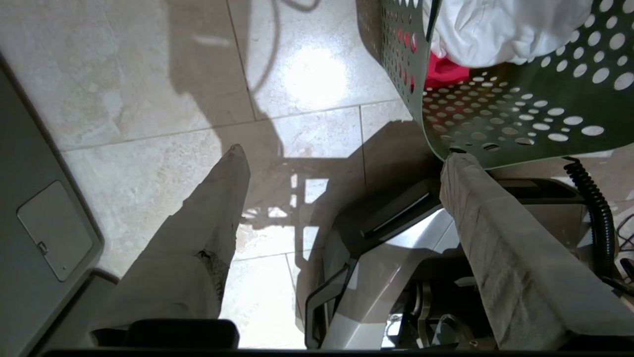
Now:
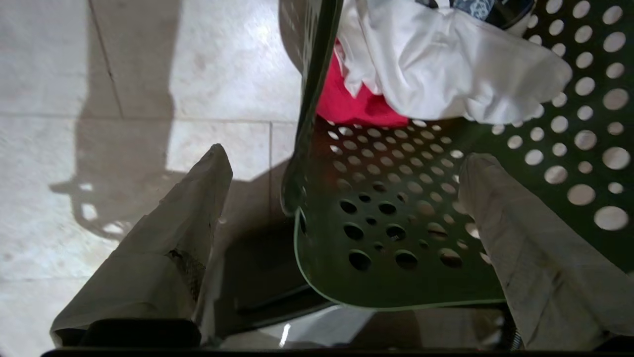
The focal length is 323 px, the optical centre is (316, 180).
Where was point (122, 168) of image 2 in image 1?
[255, 161]
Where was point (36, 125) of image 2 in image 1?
[201, 136]
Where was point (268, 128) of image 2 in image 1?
[357, 110]
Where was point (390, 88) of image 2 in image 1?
[453, 46]
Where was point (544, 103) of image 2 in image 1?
[578, 28]
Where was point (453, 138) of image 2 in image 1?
[510, 76]
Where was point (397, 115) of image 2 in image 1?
[461, 67]
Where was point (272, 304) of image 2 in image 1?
[391, 221]
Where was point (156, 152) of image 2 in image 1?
[278, 144]
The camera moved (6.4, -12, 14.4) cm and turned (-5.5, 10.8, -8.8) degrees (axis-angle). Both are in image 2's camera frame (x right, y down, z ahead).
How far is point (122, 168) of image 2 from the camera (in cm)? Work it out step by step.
In image 1: (255, 161)
Lens distortion: small
With the camera's turn undone = (255, 161) rotated by (5.5, -10.8, 8.8) degrees = (194, 113)
Parallax in x = 194 - 122 = 72 px
Pixels from centre = 194 - 316 = -122 px
Depth = (focal length * move right - pixels from centre * move ahead) / parallax = (323 * 6.4 - (-122) * 14.4) / 72 = (2067.2 - (-1756.8)) / 72 = 3824 / 72 = 53.1 cm
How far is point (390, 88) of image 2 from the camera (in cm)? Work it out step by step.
In image 1: (453, 46)
Lens distortion: small
With the camera's turn undone = (453, 46) rotated by (5.5, -10.8, 8.8) degrees = (410, 36)
Parallax in y = 36 - 88 = -52 px
Pixels from centre = 36 - 180 = -144 px
Depth = (focal length * move down - pixels from centre * move ahead) / parallax = (323 * (-12) - (-144) * 14.4) / (-52) = (-3876 - (-2073.6)) / (-52) = -1802.4 / (-52) = 34.7 cm
